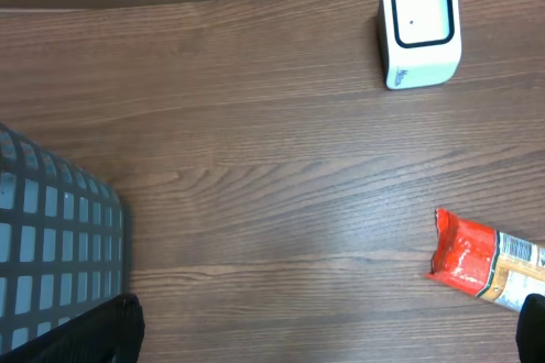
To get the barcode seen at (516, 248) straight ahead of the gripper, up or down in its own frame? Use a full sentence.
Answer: In the gripper's frame, the vertical direction toward the barcode seen at (516, 248) is down.
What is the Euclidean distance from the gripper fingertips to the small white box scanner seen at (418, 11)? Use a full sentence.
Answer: Measured from the fingertips, the small white box scanner seen at (418, 11) is 42.7 centimeters away.
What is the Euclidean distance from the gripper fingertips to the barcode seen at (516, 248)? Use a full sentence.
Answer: Measured from the fingertips, the barcode seen at (516, 248) is 39.2 centimeters away.
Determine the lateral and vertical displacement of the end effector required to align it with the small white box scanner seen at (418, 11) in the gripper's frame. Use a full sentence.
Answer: The alignment correction needed for the small white box scanner seen at (418, 11) in the gripper's frame is 11.1 centimeters right and 7.5 centimeters up.
